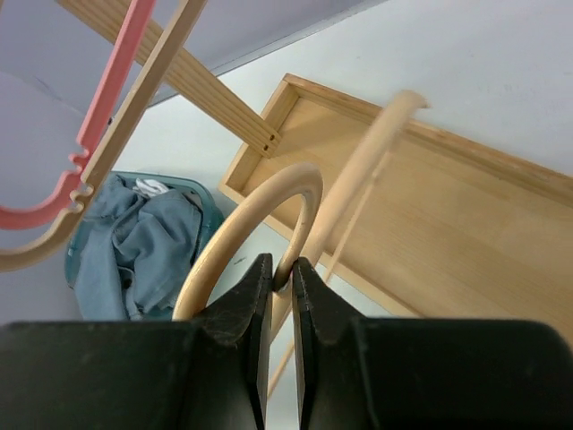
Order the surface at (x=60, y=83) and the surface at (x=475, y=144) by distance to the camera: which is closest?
The surface at (x=475, y=144)

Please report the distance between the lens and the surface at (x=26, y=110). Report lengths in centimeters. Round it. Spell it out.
Seventy-nine centimetres

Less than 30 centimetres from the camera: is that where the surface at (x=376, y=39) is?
Nope

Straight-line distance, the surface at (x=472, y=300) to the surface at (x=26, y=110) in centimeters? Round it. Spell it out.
Ninety-five centimetres

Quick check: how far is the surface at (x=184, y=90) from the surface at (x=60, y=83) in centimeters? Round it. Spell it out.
Fifty-six centimetres

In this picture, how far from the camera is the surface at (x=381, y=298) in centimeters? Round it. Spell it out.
Forty-four centimetres

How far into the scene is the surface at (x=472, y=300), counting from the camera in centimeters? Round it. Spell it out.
Forty-three centimetres

